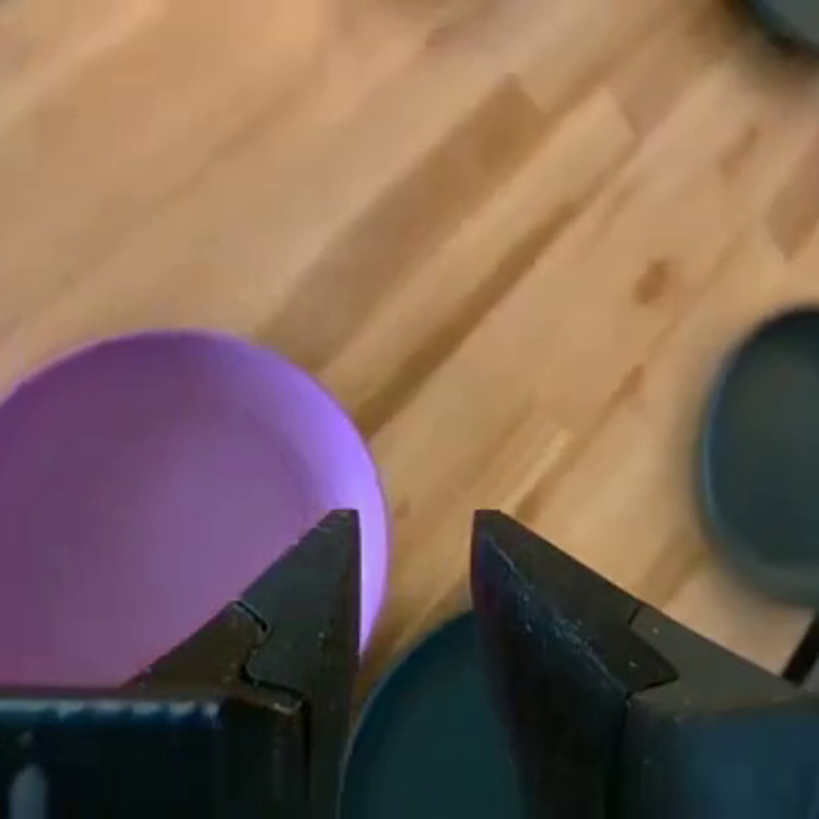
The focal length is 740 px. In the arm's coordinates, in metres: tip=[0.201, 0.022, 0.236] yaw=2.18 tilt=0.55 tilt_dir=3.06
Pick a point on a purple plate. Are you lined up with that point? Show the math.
Purple plate: at (153, 467)
Where the gripper would land: (185, 490)
Error right in the picture: about -0.015 m
Error up in the picture: about 0.012 m
Picture right, in the arm's axes = (cos(yaw), sin(yaw)) = (cos(2.18), sin(2.18)) = (-0.572, 0.820)
Picture up, in the arm's axes = (-sin(yaw), cos(yaw)) = (-0.820, -0.572)
Move = error right * picture right + error up * picture up = -0.015 * (-0.572, 0.820) + 0.012 * (-0.820, -0.572) = (-0.001, -0.019) m
Target = tip + move = (0.201, 0.022) + (-0.001, -0.019) = (0.200, 0.003) m
Distance to move = sqrt((-0.001)^2 + (-0.019)^2) = 0.019 m
Lined up (within 0.02 m)? 0.019 < 0.02, so yes
